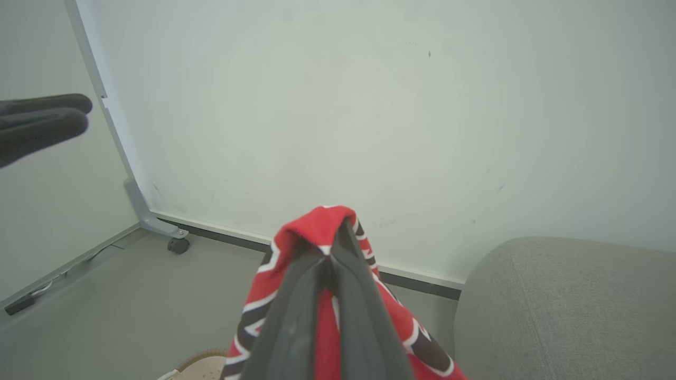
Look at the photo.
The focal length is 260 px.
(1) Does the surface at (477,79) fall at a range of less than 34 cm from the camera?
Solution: no
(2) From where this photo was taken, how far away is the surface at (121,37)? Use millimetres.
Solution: 654
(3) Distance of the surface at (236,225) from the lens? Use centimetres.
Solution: 85.6
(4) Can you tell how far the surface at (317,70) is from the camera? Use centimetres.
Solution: 53.7
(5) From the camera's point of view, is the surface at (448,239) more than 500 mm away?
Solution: yes
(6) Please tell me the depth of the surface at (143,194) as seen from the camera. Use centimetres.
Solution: 88.9
